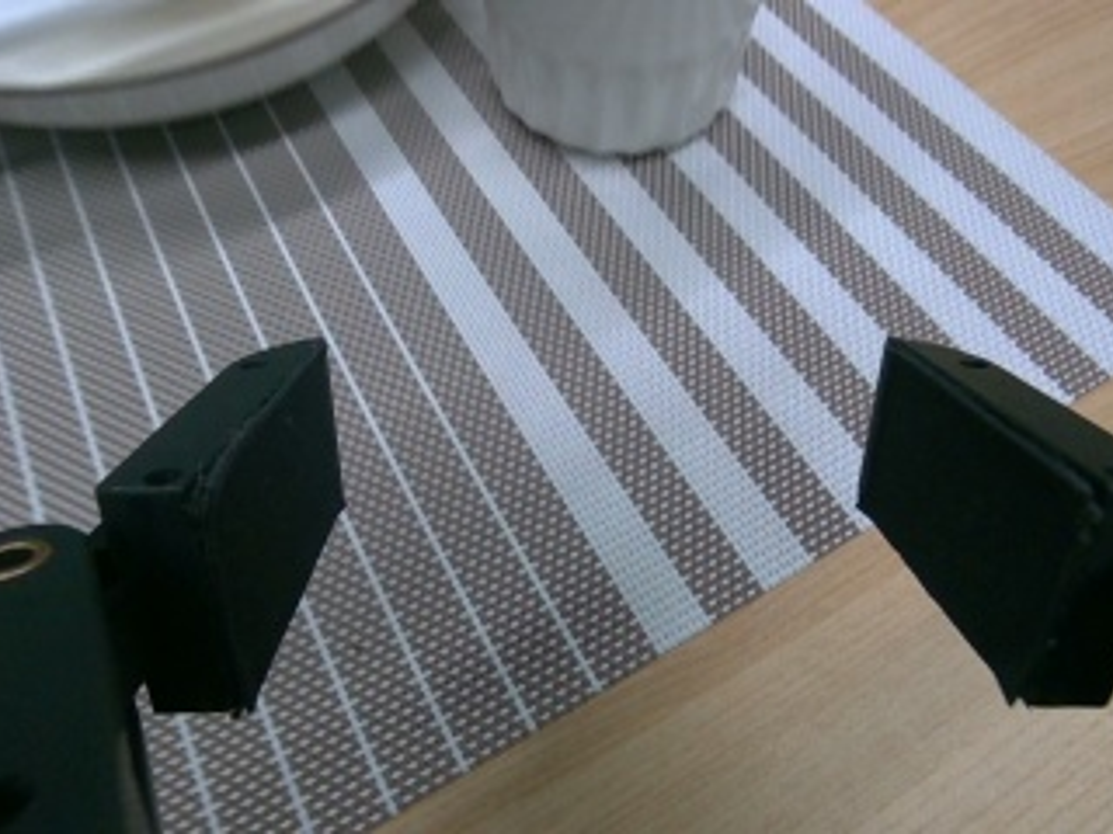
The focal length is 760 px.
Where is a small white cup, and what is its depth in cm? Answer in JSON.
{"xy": [613, 71], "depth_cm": 16.0}
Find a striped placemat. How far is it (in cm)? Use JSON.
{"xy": [603, 324], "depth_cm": 16.3}
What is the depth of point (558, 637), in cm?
13.3
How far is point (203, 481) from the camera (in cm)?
7.1
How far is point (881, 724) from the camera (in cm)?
12.7
